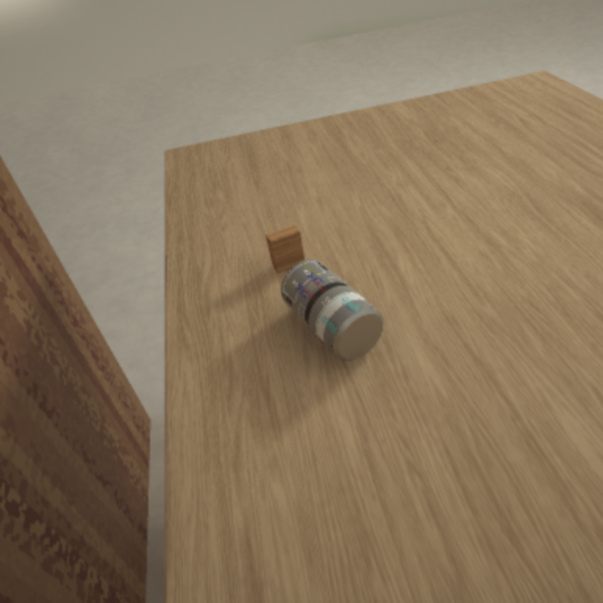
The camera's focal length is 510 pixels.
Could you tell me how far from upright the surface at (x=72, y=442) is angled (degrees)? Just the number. 0
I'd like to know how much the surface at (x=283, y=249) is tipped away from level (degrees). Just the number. 90
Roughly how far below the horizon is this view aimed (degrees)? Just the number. 40
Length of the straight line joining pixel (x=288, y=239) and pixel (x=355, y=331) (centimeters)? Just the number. 19.7
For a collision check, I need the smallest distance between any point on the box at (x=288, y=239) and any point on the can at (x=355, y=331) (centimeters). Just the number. 7.2
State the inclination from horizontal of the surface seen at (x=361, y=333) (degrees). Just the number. 90
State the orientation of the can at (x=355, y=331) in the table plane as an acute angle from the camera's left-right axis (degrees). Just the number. 59
